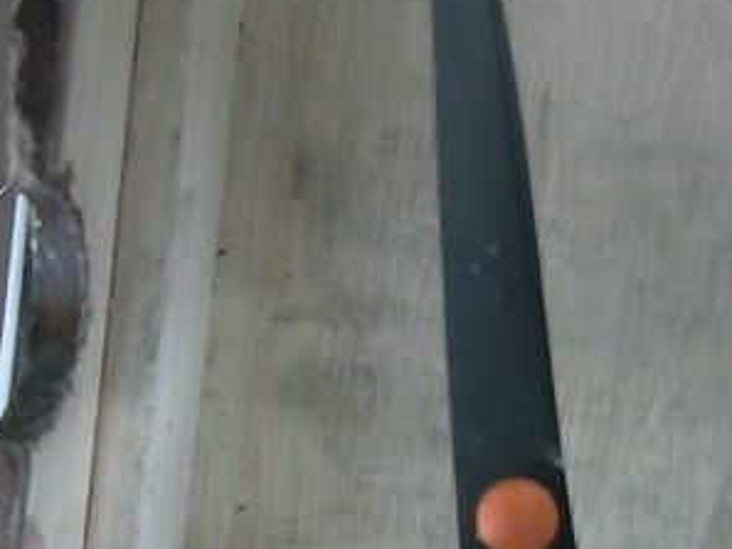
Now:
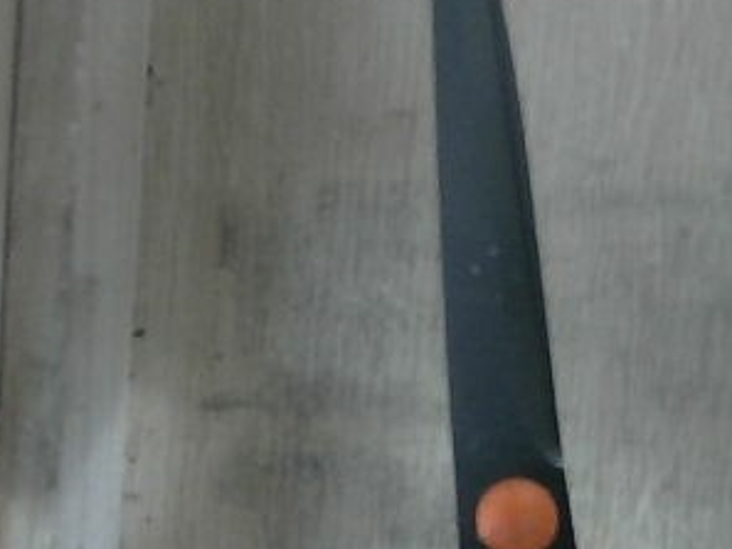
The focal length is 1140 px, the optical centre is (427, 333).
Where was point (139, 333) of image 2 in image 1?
[222, 252]
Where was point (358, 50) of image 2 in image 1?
[421, 16]
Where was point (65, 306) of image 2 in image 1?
[170, 211]
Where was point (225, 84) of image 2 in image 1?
[306, 41]
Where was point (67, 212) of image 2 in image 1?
[176, 133]
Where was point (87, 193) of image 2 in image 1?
[192, 119]
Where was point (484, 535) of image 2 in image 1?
moved
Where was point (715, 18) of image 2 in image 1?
out of view
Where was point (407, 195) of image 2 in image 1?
hidden
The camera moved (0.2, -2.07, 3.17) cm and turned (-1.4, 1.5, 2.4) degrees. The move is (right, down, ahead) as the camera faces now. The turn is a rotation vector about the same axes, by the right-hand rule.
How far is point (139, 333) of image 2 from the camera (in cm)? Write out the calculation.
In image 1: (222, 252)
Lens distortion: small
With the camera's turn undone = (222, 252) rotated by (1.4, -1.5, -2.4) degrees = (187, 233)
Parallax in y = 233 − 333 = -100 px
Pixels from centre = 233 − 333 = -100 px
Depth = (focal length × move down − pixels from centre × move ahead) ÷ parallax = (1140 × (-2.07) − (-100) × 3.17) ÷ (-100) = (-2359.8 − (-317)) ÷ (-100) = -2042.8 ÷ (-100) = 20.4 cm
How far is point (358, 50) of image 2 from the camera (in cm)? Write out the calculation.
In image 1: (421, 16)
Lens distortion: small
With the camera's turn undone = (421, 16) rotated by (1.4, -1.5, -2.4) degrees = (377, -13)
Parallax in y = -13 − 50 = -63 px
Pixels from centre = -13 − 333 = -346 px
Depth = (focal length × move down − pixels from centre × move ahead) ÷ parallax = (1140 × (-2.07) − (-346) × 3.17) ÷ (-63) = (-2359.8 − (-1096.82)) ÷ (-63) = -1262.98 ÷ (-63) = 20.0 cm
